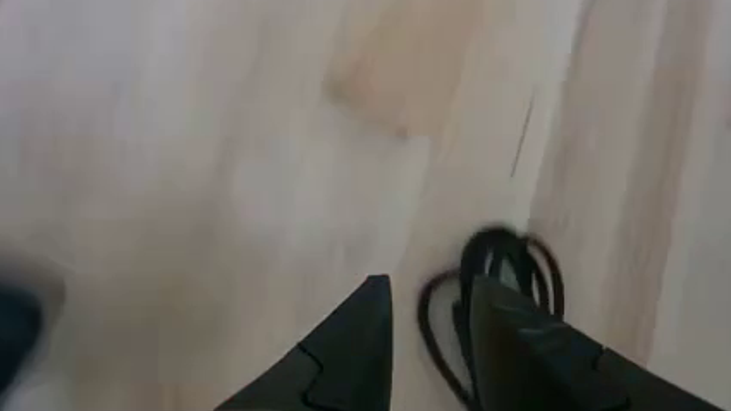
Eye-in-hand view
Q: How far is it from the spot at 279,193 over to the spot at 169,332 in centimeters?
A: 5.3
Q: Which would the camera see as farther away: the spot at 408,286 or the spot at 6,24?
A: spot at 408,286
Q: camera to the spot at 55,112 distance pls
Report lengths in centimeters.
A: 15.5
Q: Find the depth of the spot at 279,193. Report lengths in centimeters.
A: 18.0
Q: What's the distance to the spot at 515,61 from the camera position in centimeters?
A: 22.0
